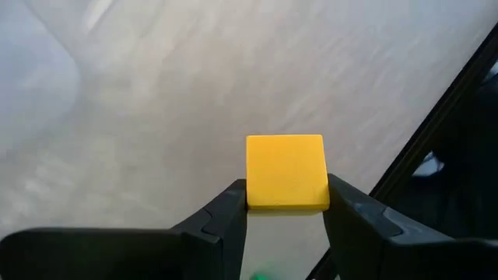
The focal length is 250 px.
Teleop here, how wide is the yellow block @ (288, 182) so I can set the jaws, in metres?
0.030 m
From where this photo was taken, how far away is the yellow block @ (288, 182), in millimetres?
92 mm
